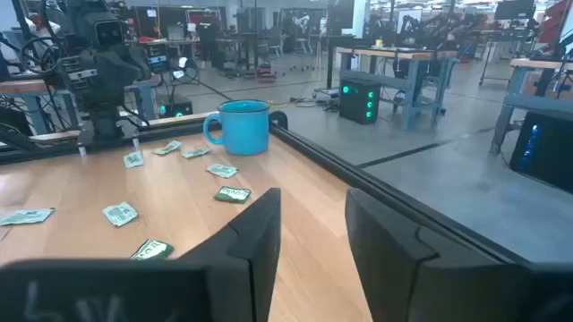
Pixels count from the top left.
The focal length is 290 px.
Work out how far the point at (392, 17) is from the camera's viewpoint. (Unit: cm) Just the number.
334.1
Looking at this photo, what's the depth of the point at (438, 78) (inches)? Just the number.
132.0
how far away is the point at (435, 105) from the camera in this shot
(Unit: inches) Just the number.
133.4
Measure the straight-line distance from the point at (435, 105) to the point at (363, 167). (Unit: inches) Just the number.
61.1
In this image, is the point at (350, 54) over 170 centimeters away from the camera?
yes
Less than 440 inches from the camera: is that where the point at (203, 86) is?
yes
